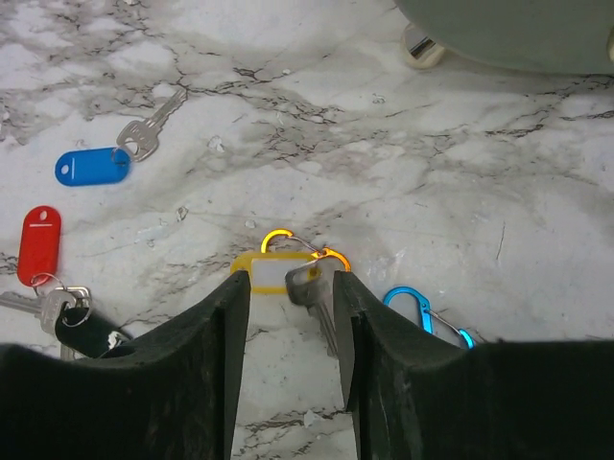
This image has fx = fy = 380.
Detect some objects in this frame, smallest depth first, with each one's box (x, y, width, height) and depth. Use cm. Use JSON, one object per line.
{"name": "green plastic container", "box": [395, 0, 219, 75], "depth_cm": 16.4}
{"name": "blue carabiner", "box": [383, 287, 92, 62], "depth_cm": 19.5}
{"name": "silver key", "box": [285, 261, 53, 95], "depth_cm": 19.8}
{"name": "orange carabiner", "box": [261, 228, 90, 43], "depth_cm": 20.5}
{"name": "yellow key tag", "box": [231, 252, 83, 42], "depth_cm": 20.5}
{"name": "black key fob", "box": [55, 307, 75, 51], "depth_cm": 20.9}
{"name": "silver key", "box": [60, 287, 32, 74], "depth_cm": 21.7}
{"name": "red key tag", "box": [17, 206, 44, 81], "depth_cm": 22.1}
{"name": "blue key tag", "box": [55, 147, 75, 39], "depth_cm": 22.5}
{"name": "silver key", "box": [117, 88, 70, 74], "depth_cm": 22.8}

